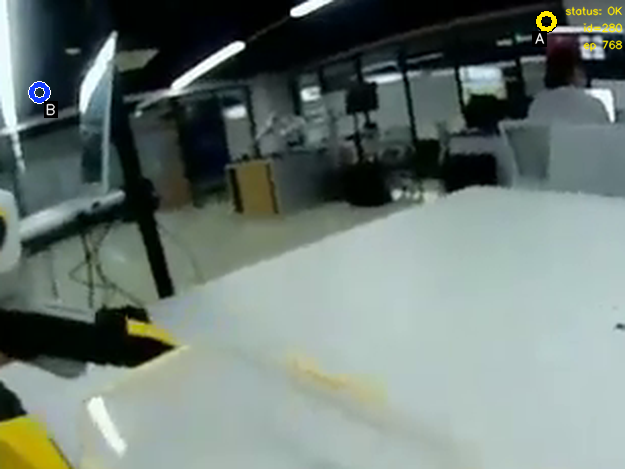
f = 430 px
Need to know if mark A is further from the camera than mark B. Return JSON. {"estimate": false}
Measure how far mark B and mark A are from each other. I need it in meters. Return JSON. {"estimate_m": 5.96}
